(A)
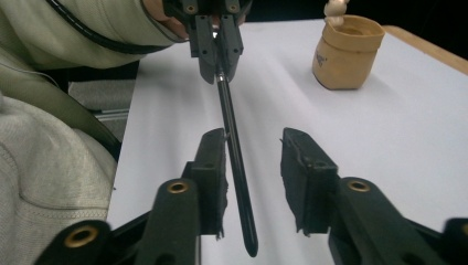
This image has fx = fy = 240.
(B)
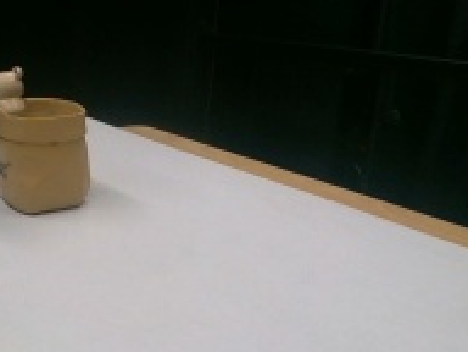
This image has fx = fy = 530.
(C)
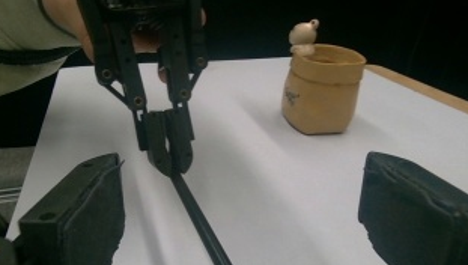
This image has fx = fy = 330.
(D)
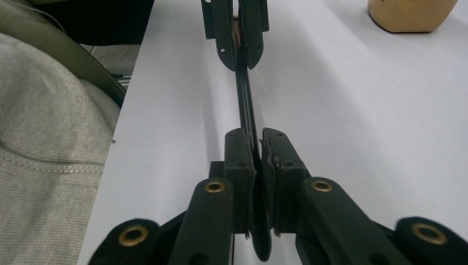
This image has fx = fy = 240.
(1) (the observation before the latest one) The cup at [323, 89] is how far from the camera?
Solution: About 32.3 cm.
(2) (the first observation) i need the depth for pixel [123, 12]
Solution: About 26.5 cm.
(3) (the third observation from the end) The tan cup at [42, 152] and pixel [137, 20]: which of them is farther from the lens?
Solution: Pixel [137, 20].
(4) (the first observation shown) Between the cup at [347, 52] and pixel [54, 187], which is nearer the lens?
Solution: Pixel [54, 187].
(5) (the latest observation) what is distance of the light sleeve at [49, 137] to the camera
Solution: About 17.7 cm.
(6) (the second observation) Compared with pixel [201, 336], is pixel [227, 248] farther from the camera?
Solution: Yes.
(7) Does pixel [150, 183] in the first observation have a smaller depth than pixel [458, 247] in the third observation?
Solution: No.
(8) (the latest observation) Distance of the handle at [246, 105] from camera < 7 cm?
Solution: No.
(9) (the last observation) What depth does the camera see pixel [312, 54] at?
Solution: About 22.9 cm.
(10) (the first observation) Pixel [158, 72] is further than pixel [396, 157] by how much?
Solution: About 11.5 cm.
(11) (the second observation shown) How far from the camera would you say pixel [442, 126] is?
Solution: About 186.7 cm.
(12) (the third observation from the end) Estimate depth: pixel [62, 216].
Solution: About 39.9 cm.
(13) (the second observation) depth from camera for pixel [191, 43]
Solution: About 144.1 cm.
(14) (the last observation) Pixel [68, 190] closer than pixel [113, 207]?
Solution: No.
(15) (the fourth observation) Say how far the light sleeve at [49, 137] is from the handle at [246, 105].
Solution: About 15.5 cm.
